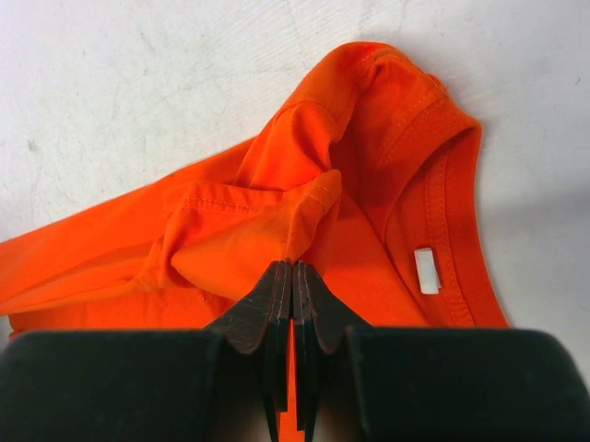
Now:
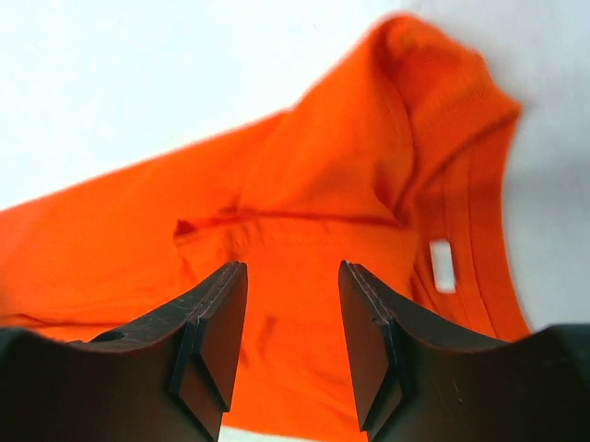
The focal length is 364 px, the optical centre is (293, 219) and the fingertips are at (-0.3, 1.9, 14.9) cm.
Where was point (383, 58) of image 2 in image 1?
[350, 73]
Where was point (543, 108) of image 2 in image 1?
[503, 128]
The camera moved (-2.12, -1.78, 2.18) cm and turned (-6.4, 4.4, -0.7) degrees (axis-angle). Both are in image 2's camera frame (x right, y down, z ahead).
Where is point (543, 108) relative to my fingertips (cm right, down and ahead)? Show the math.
Match in image 1: (503, 128)
Lens distortion: small
With the camera's turn undone = (503, 128) rotated by (6.4, -4.4, 0.7) degrees = (475, 91)
Shift in x = 475 - 543 = -68 px
Pixels from centre = 475 - 293 = 182 px
Depth = (focal length · move right - pixels from centre · move ahead) / shift = (364 · (-2.12) - 182 · 2.18) / (-68) = (-771.68 - 396.76) / (-68) = -1168.44 / (-68) = 17.2 cm
Right of the camera ≈ 12.0 cm
Down from the camera ≈ -5.4 cm
From the fingertips = (right, down, depth) - fingertips = (12.0, -5.4, 17.2) - (-0.3, 1.9, 14.9) = (12.3, -7.3, 2.3) cm
Between the fingers? no
